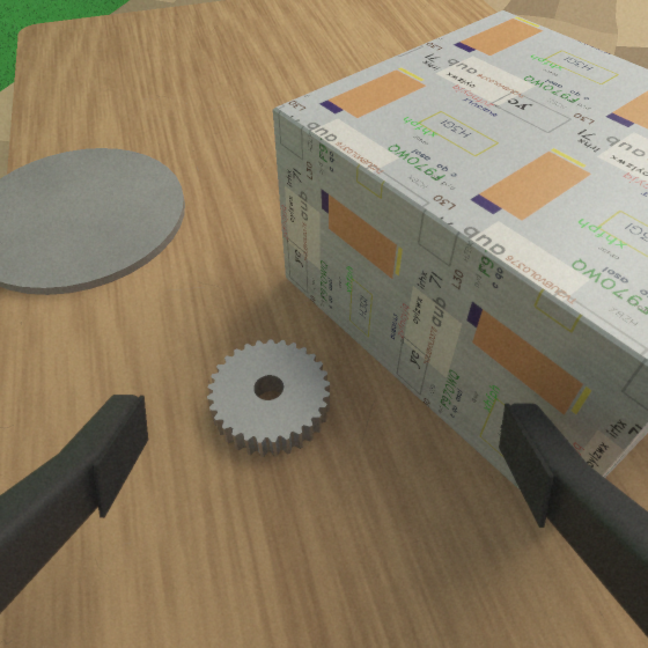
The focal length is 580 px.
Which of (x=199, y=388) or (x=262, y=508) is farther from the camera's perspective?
(x=199, y=388)

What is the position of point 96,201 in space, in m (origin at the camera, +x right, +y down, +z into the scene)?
(-0.102, -0.055, 0.260)

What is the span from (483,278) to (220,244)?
0.451ft

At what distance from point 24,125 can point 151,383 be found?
0.629ft

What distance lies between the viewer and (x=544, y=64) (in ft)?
0.633

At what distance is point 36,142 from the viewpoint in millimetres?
297

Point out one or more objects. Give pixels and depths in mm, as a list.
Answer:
- coaster [85, 219]: 252 mm
- box [484, 228]: 140 mm
- gear [277, 415]: 182 mm

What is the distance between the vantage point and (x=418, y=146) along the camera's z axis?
0.163 meters

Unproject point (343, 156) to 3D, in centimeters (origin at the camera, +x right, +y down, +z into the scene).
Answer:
(0.5, -4.7, 16.1)

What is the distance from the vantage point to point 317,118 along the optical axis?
17.2 centimetres

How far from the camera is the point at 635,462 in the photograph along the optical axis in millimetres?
183

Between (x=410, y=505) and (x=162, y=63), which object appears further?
(x=162, y=63)

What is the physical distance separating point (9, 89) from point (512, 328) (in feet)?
1.073

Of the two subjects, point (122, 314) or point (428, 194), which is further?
point (122, 314)

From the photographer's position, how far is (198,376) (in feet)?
0.669

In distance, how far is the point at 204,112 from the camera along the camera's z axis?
1.032ft

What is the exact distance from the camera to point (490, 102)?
178mm

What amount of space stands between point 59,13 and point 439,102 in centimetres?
71.1
